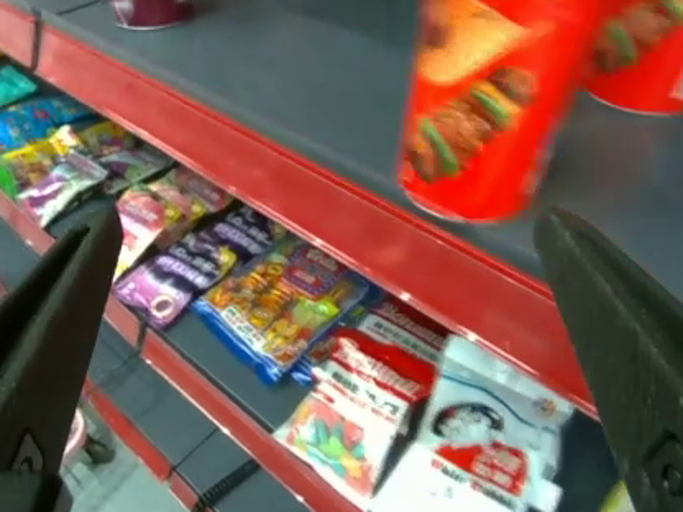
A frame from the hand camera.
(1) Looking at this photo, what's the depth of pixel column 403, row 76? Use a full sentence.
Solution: In this image, the depth of pixel column 403, row 76 is roughly 0.367m.
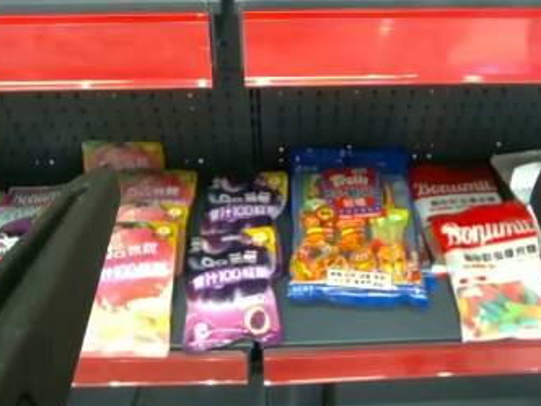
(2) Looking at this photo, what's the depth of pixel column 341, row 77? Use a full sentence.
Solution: In this image, the depth of pixel column 341, row 77 is roughly 0.288m.
